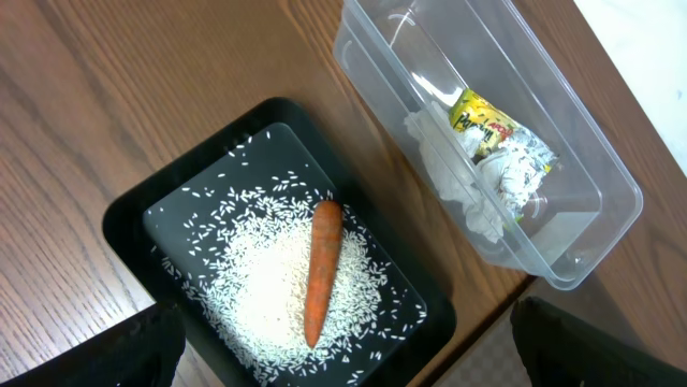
Q1. How long is a straight line from the fingertips to the carrot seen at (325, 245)?
A1. It's 0.217 metres.

Q2. Tell me whether the jaws would still fall short of the black tray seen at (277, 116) once pushed 0.12 metres along their axis. Write 1 for yes and 0 for no.
A2. 1

Q3. The black tray on the left side of the tool? Write 1 for yes and 0 for no.
A3. 1

